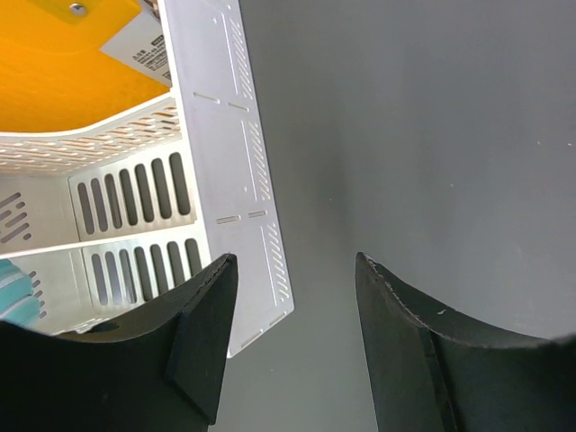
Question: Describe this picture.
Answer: A black two-fingered gripper is over a plain grey surface, next to a white slotted plastic container with something orange and something pale turquoise at the left edge.

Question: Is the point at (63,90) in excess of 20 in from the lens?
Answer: nope

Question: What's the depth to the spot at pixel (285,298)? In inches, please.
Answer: About 11.1 in.

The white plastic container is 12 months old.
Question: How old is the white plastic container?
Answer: It is 12 months old.

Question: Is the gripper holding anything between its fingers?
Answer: No, there is nothing between its fingers.

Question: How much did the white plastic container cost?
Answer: Can't tell from the photo.

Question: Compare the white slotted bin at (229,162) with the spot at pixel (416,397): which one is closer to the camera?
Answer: Looks like the spot at pixel (416,397).

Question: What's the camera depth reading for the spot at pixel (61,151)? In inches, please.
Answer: I'd estimate 11.6 in.

